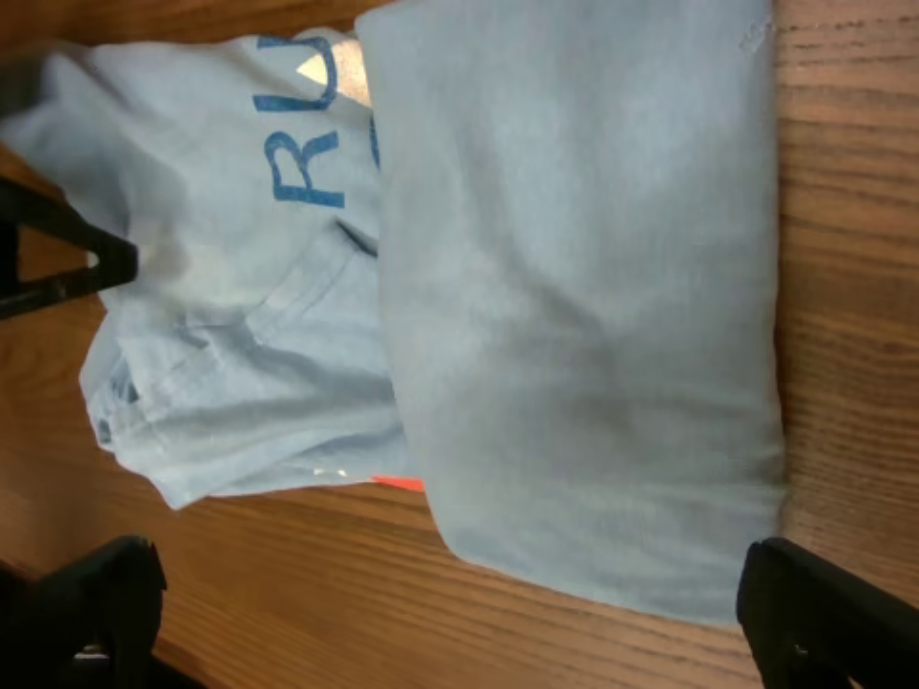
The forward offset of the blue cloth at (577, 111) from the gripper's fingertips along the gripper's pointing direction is 12.6 centimeters.
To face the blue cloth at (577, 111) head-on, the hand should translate 3.7 centimeters right and 5.7 centimeters up.
